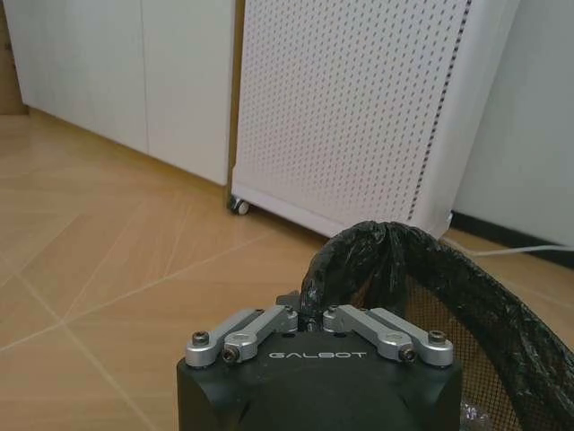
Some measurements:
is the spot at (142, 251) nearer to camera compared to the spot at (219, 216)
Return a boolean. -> true
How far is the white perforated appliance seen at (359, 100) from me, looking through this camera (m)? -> 0.717 metres
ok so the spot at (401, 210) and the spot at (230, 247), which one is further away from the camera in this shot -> the spot at (230, 247)
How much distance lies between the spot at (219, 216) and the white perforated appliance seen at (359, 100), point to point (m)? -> 0.505 metres
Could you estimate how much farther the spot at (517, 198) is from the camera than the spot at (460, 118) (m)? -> 0.347 metres
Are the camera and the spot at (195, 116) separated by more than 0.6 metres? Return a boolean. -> true
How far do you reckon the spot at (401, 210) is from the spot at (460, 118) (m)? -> 0.206 metres
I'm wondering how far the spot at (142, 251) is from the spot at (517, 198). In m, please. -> 1.021 metres
